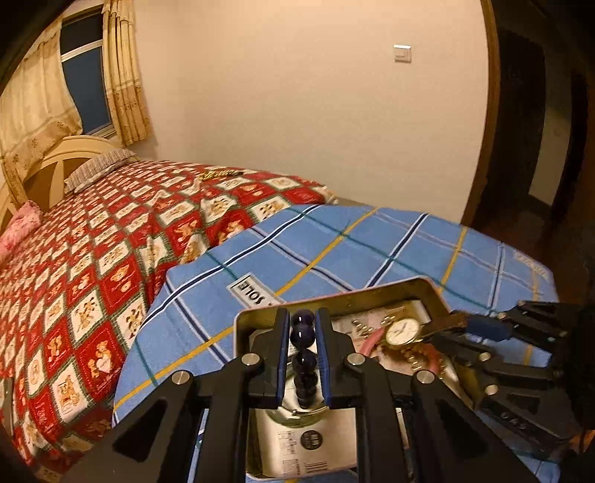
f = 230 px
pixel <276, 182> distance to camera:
55 centimeters
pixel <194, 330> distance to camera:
22 centimeters
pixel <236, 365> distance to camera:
7 centimeters
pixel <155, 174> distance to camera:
78 centimeters
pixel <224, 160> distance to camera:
183 centimeters
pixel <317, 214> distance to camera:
36 centimeters
